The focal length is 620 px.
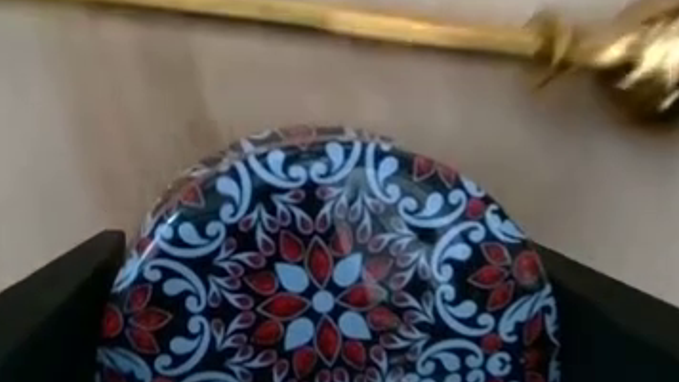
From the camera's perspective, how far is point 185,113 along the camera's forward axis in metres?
0.109

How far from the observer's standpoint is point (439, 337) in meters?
0.084

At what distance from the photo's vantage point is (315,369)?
8.2 cm

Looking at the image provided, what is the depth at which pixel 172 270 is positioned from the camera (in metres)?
0.078

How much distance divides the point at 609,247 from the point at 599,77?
1.55 inches

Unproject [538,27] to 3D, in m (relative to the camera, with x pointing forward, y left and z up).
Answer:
(0.100, -0.031, 0.026)

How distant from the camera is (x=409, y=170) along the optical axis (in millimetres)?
82

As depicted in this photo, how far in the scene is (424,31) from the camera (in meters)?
0.105

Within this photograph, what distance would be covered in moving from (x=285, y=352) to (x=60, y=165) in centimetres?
5.7

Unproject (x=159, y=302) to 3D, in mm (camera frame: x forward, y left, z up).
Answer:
(78, 23, -14)

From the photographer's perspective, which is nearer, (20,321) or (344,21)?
(20,321)

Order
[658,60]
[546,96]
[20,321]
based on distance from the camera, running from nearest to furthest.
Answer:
[20,321]
[658,60]
[546,96]

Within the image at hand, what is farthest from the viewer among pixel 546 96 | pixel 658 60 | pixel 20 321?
pixel 546 96

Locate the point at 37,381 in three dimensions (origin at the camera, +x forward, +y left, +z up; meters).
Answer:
(0.066, 0.034, -0.021)

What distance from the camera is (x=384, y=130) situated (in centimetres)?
11.3

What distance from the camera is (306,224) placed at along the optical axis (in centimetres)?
8.0

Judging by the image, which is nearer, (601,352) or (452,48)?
(601,352)

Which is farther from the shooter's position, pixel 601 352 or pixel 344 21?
pixel 344 21

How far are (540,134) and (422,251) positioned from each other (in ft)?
0.152

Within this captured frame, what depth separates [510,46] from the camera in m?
0.100

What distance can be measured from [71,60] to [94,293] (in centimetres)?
4.6

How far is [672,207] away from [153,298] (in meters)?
0.097
